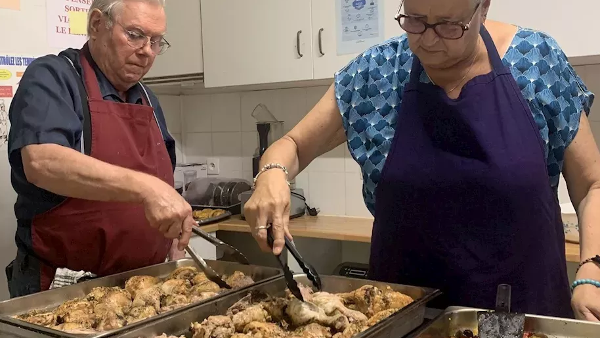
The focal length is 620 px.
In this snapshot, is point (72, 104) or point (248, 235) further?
point (248, 235)

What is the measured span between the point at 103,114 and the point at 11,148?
0.87 ft

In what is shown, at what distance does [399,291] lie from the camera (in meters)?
1.23

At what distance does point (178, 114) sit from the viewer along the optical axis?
3.92 metres

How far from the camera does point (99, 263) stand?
1692 millimetres

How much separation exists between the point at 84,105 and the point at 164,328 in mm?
814

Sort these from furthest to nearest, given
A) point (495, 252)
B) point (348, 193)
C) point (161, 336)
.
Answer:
point (348, 193) > point (495, 252) > point (161, 336)

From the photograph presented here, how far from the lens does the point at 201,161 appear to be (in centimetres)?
388

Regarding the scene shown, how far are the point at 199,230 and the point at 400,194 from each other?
528 mm

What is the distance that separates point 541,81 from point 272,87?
2.25 m

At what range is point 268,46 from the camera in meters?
3.02

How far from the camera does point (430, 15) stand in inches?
47.0

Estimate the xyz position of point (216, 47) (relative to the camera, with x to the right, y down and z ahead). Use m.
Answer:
(-0.43, -0.63, 3.22)

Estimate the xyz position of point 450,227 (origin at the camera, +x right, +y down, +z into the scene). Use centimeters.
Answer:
(31, 12, 128)

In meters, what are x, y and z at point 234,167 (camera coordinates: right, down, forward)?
(-0.39, -0.01, 3.73)

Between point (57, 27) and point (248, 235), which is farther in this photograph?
point (248, 235)

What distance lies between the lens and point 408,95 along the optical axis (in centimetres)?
136

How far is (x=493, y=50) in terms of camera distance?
4.36 ft

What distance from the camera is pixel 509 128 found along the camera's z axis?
1280mm

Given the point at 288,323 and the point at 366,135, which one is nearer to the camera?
the point at 288,323

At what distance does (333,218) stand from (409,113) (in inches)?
78.7

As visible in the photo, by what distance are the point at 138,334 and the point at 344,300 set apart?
40cm

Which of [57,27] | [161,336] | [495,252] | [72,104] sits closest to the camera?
[161,336]
